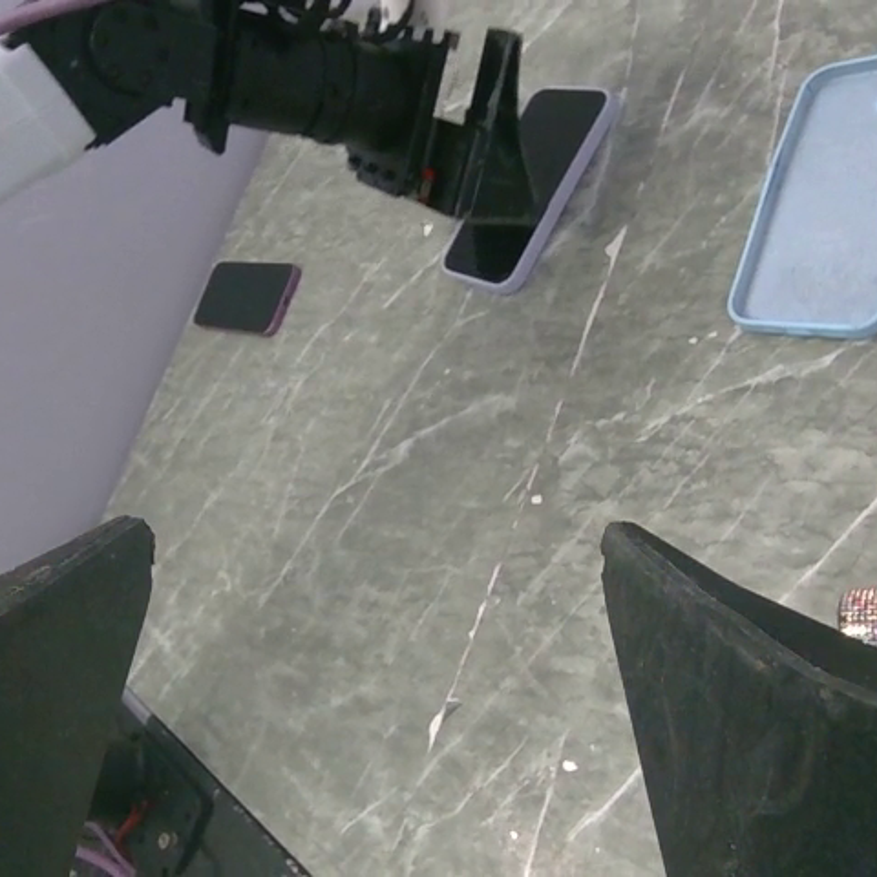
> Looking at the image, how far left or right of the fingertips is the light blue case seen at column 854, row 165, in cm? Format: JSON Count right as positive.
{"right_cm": 22.9}
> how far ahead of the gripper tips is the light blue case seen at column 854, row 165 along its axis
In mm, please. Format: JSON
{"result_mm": 275}
